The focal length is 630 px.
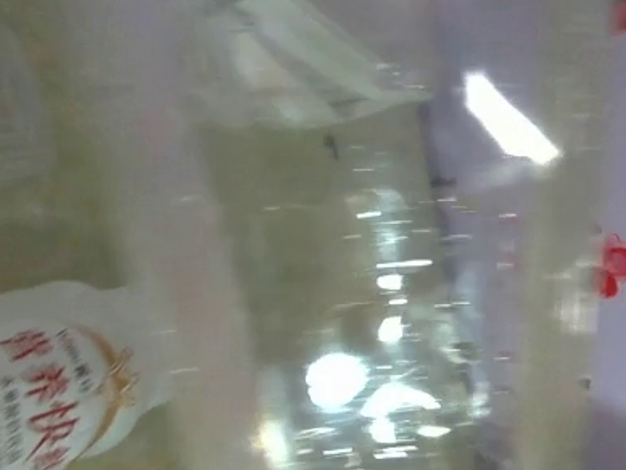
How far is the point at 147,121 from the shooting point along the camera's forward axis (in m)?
0.360

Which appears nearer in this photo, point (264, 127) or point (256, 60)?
point (256, 60)

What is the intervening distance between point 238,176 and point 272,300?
0.270 feet

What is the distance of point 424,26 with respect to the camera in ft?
1.586

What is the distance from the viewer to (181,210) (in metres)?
0.365

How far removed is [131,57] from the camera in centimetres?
36.0

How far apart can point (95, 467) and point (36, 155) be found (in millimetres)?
142

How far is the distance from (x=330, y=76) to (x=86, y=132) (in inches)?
5.96

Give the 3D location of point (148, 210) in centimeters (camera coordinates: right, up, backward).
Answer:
(-8.6, 1.3, -34.7)

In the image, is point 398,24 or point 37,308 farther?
point 398,24

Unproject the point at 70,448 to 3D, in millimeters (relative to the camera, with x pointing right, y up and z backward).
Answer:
(-78, -69, -209)

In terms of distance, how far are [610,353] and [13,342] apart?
585mm

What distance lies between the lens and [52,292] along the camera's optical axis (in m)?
0.237

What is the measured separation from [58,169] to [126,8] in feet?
0.313

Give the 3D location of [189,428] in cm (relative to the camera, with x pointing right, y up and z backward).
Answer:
(-6.5, -10.2, -33.6)

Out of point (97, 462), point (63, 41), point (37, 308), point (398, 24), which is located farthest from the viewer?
point (398, 24)

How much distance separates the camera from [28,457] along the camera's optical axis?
19.8cm

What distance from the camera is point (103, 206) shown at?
323mm

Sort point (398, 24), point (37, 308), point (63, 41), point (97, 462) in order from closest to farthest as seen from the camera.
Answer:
point (37, 308) < point (97, 462) < point (63, 41) < point (398, 24)

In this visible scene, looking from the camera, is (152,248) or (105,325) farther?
(152,248)

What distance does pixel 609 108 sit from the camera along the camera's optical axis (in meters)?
0.633

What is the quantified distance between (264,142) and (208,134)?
2.20 inches

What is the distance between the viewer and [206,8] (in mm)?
332
